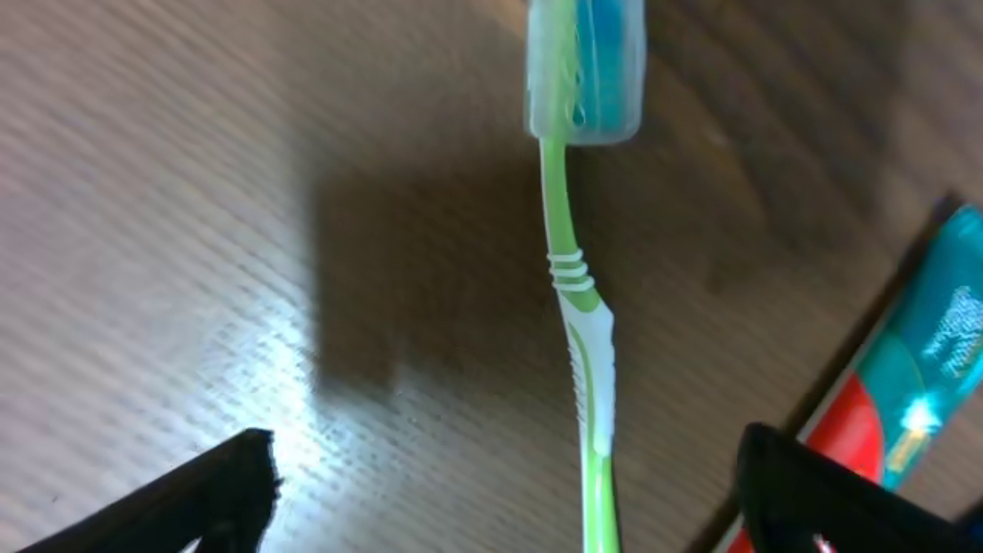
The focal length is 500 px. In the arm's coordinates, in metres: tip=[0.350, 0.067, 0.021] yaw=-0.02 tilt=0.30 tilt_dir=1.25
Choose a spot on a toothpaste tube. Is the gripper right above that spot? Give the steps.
Toothpaste tube: at (906, 400)
Spot straight below the gripper: (479, 386)
Offset right in the image ≈ 0.103 m
Offset up in the image ≈ 0.001 m
Image right, in the arm's axes = (cos(yaw), sin(yaw)) = (cos(-0.02), sin(-0.02)) = (1.000, -0.020)
Image up, in the arm's axes = (-sin(yaw), cos(yaw)) = (0.020, 1.000)
Move = offset right × image right + offset up × image up = 0.103 × (1.000, -0.020) + 0.001 × (0.020, 1.000) = (0.103, -0.001) m
New position = tip + move = (0.350, 0.067) + (0.103, -0.001) = (0.453, 0.066) m
Length of the move = √(0.103² + (-0.001)²) = 0.103 m
Lined up (within 0.02 m)? 0.103 ≥ 0.02, so no
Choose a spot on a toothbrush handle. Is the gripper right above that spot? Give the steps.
Toothbrush handle: at (584, 354)
Spot straight below the gripper: (479, 386)
Offset right in the image ≈ 0.024 m
Offset up in the image ≈ 0.012 m
Image right, in the arm's axes = (cos(yaw), sin(yaw)) = (cos(-0.02), sin(-0.02)) = (1.000, -0.020)
Image up, in the arm's axes = (-sin(yaw), cos(yaw)) = (0.020, 1.000)
Move = offset right × image right + offset up × image up = 0.024 × (1.000, -0.020) + 0.012 × (0.020, 1.000) = (0.024, 0.012) m
New position = tip + move = (0.350, 0.067) + (0.024, 0.012) = (0.374, 0.079) m
Length of the move = √(0.024² + 0.012²) = 0.027 m
Lined up (within 0.02 m)? 0.027 ≥ 0.02, so no
